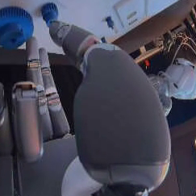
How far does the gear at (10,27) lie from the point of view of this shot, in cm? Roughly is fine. Close to 8 centimeters.
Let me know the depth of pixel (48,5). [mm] 102 millimeters, roughly.
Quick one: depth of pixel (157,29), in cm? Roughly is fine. I'd say 44 centimeters.
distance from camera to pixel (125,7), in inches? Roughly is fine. Estimated at 7 inches.
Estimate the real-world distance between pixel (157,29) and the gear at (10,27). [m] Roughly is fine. Just about 0.56 meters.
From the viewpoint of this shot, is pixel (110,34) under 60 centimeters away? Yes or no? Yes
